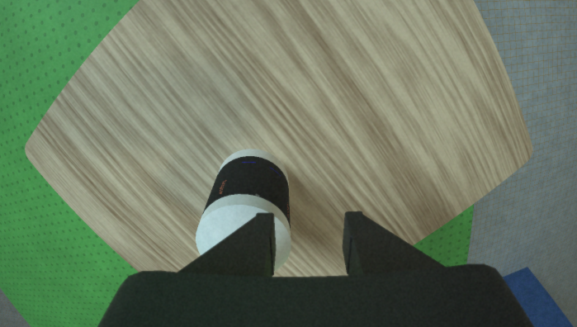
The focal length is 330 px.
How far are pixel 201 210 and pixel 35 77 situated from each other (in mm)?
204

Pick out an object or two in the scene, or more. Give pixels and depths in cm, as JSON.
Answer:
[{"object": "bottle", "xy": [245, 196], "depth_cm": 19.4}]

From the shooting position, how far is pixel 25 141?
0.256m

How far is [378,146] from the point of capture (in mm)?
265

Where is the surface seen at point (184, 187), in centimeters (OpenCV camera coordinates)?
(-9.2, 2.1, 27.7)

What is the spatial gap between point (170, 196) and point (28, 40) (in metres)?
0.202

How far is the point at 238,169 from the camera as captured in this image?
22.9 cm

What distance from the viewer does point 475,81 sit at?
24.1cm

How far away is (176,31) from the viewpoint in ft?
0.730

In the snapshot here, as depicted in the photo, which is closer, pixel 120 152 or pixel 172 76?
pixel 172 76

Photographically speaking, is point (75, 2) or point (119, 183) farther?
point (119, 183)

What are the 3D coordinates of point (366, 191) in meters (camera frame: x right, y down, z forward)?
(0.069, 0.025, 0.283)

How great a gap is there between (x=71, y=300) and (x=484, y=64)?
0.551 metres

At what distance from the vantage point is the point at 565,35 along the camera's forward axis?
105.8cm

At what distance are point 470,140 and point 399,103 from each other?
0.267 ft

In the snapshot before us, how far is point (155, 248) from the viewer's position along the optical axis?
0.307 meters

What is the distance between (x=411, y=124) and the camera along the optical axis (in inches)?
10.12
